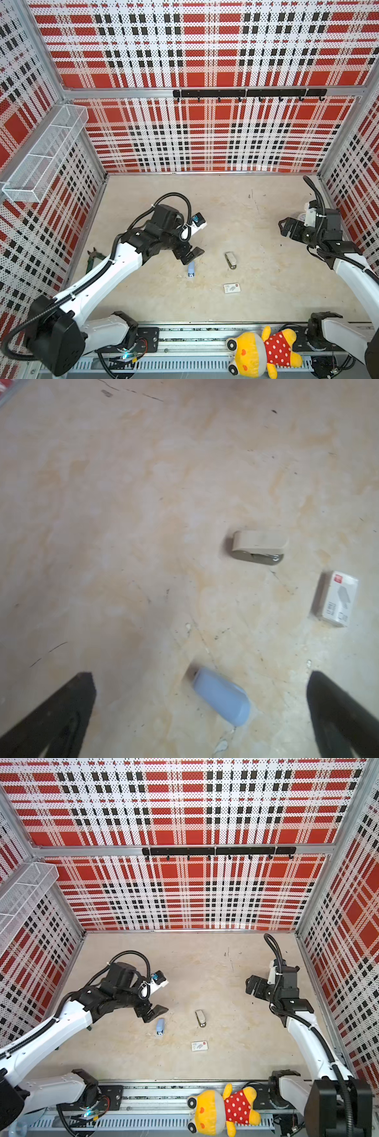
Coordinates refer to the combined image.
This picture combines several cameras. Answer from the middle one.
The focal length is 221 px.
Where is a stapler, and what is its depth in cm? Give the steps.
Location: (260, 541)
Edges: (233, 542), (284, 549)
Size in the image = √((284 - 233)² + (549 - 542)²) = 51 px
Actual size ≈ 5.8 cm
Depth = focal length × actual size / size in the image = 221 × 5.8 / 51 = 25.1 cm
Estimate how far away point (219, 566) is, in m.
0.29
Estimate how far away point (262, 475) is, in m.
0.32
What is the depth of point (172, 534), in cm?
30.2
